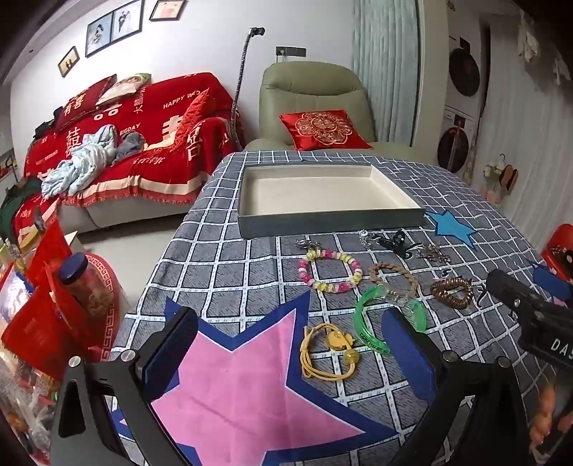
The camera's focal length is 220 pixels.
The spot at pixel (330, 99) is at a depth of 122cm.
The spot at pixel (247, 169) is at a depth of 44cm.
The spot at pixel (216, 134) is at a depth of 90cm.
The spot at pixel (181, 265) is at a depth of 25cm.
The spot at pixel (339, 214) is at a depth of 29cm.
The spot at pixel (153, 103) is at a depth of 116cm.
